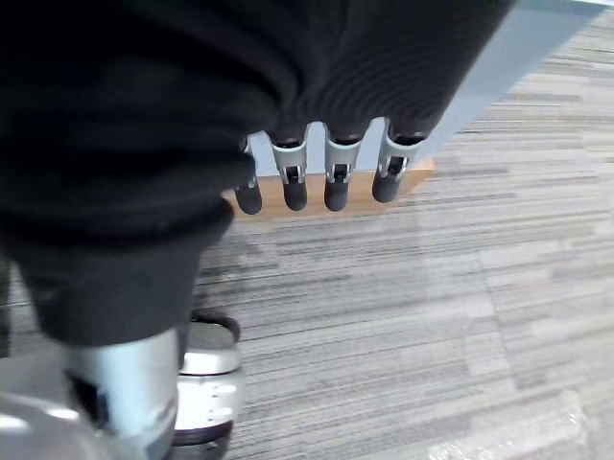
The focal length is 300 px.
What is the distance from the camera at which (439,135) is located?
1.390 feet

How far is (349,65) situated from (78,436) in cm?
19.1

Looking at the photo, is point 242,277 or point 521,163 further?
point 521,163

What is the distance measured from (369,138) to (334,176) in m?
0.27

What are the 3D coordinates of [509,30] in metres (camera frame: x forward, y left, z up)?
(0.244, -0.178, 0.175)

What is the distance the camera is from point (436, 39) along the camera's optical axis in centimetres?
6.8

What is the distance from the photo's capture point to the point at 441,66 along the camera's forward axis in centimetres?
7.7

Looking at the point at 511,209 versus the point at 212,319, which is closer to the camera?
the point at 212,319

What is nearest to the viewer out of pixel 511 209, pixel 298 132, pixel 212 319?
pixel 298 132

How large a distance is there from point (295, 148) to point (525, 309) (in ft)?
2.54

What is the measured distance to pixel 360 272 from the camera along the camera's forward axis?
62.8 centimetres

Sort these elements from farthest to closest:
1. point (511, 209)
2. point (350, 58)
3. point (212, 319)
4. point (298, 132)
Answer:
point (511, 209), point (212, 319), point (298, 132), point (350, 58)

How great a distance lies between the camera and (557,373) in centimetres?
65.2

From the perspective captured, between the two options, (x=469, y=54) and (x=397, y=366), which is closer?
(x=469, y=54)

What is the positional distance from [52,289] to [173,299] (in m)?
0.04

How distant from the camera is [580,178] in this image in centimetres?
81.5

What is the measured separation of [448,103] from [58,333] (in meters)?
0.15

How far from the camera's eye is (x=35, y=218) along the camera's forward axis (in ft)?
0.23

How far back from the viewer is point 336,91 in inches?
3.13

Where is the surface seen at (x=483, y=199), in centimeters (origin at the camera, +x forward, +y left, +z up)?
(73.5, -46.4, 10.9)

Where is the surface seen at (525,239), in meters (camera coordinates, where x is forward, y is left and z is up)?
(0.729, -0.561, 0.013)

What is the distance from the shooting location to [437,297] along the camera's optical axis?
647mm

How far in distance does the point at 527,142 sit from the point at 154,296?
102.3 cm
